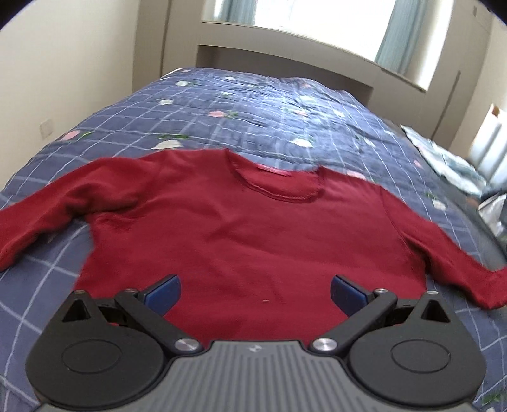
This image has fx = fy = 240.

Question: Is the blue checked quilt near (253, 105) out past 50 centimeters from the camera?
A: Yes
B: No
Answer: A: Yes

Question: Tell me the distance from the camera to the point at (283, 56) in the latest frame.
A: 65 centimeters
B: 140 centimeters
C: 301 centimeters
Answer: B: 140 centimeters

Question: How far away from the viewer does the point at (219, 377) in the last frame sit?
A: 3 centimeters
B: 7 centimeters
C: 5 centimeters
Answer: C: 5 centimeters

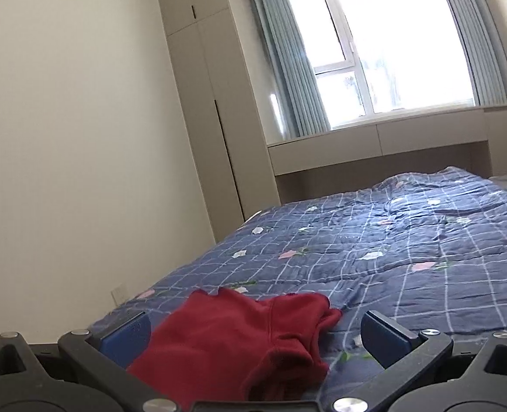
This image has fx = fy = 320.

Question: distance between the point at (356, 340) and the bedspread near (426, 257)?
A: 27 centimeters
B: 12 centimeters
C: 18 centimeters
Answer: A: 27 centimeters

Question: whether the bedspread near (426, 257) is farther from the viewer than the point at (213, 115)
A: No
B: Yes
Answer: A: No

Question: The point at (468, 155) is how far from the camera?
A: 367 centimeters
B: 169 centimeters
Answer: B: 169 centimeters

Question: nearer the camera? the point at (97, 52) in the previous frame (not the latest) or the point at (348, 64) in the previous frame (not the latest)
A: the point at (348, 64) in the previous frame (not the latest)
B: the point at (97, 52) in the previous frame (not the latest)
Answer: B: the point at (97, 52) in the previous frame (not the latest)

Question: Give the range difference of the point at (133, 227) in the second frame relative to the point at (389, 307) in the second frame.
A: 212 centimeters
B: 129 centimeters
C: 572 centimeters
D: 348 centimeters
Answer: B: 129 centimeters

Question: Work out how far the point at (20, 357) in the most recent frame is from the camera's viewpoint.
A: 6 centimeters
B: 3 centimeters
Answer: A: 6 centimeters

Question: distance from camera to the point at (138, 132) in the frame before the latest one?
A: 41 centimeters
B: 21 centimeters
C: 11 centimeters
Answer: A: 41 centimeters

